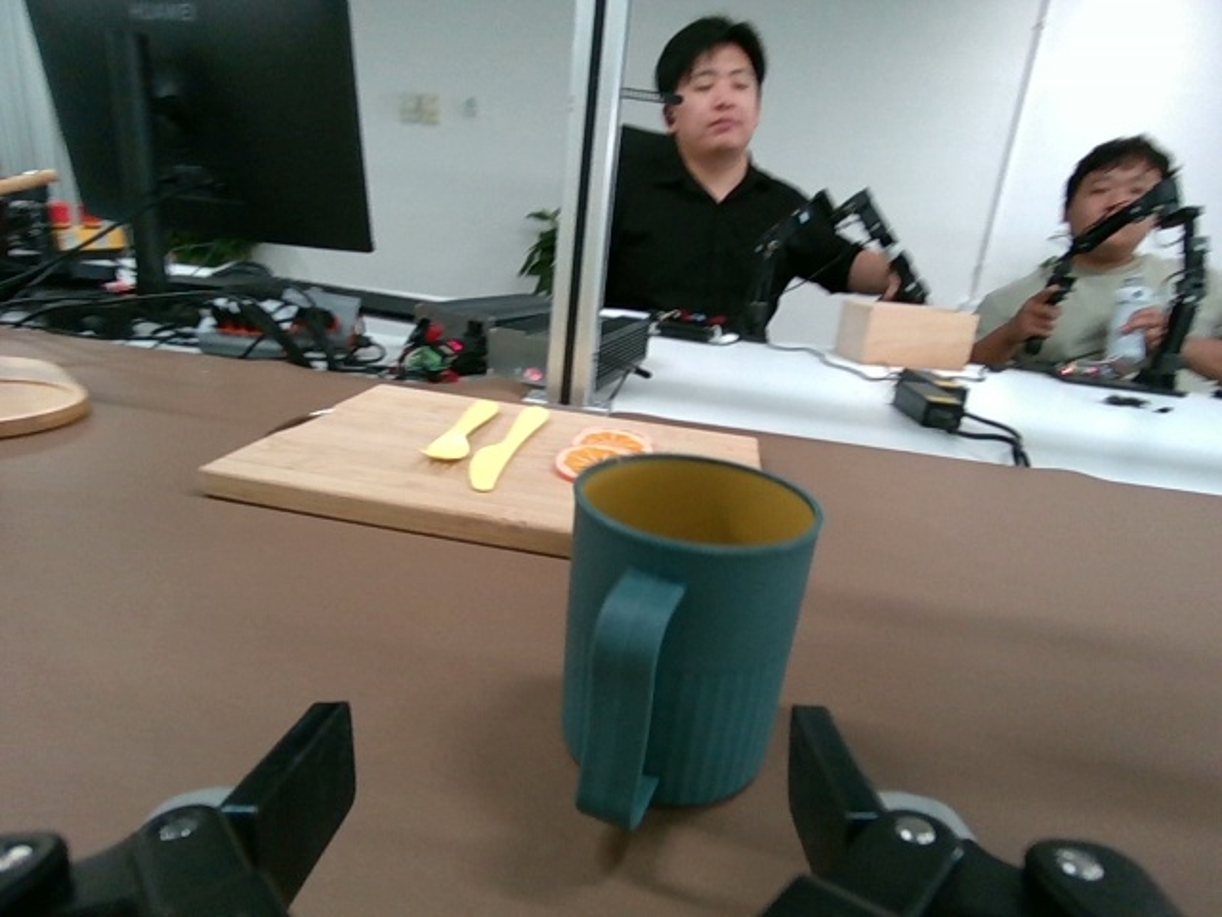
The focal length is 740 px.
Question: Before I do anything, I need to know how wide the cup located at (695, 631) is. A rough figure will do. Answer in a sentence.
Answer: From the image, the width of the cup located at (695, 631) is estimated at 72 mm.

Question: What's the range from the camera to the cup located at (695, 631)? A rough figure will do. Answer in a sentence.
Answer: The cup located at (695, 631) is at a depth of 212 mm.

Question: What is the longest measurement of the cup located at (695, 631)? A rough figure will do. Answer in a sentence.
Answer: Judging from the image, the cup located at (695, 631) is about 119 mm long.

